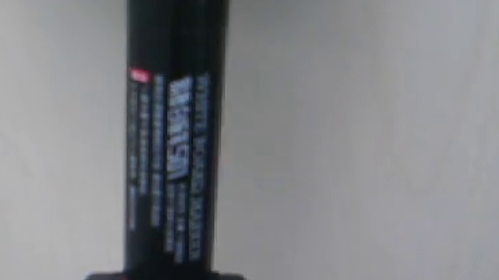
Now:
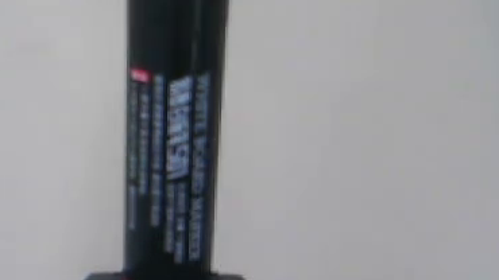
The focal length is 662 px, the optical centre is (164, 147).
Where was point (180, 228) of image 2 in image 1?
moved
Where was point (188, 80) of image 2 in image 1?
moved
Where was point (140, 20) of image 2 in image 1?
on the gripper
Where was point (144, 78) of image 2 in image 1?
moved
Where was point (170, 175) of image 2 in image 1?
moved
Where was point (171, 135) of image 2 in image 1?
moved
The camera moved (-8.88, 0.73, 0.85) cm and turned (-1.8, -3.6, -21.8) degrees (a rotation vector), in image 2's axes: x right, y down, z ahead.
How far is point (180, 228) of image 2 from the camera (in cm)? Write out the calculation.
Match in image 1: it moved, so can't triangulate
Depth by eye ≈ 9.1 cm
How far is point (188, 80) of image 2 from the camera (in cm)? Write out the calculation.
Match in image 1: it moved, so can't triangulate
Depth by eye ≈ 8.4 cm
